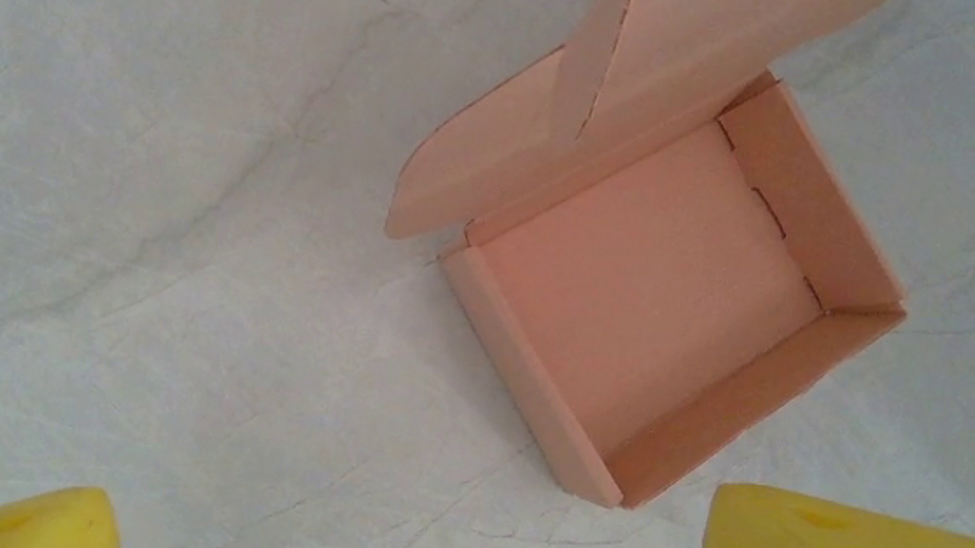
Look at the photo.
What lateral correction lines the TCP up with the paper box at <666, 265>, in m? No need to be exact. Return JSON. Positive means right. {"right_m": 0.11}
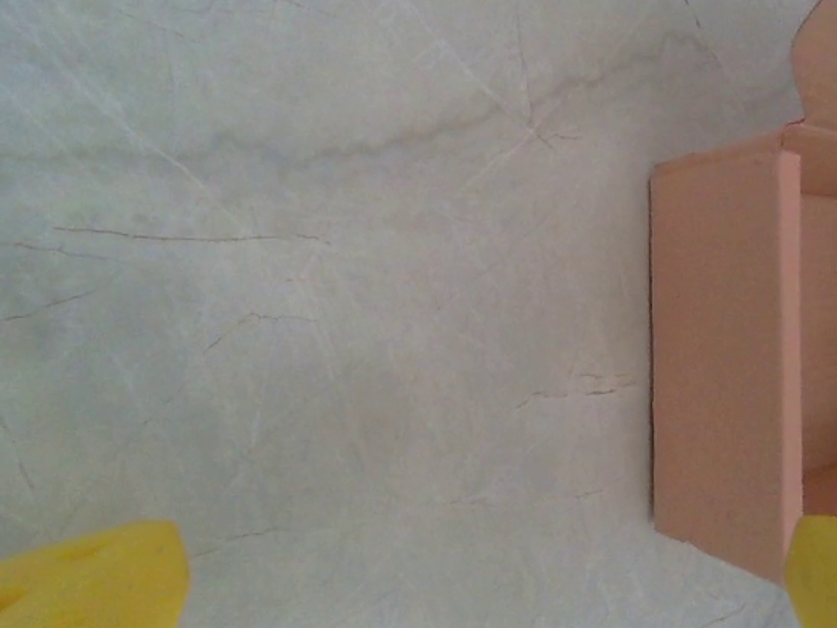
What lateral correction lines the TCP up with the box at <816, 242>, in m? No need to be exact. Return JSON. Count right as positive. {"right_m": 0.11}
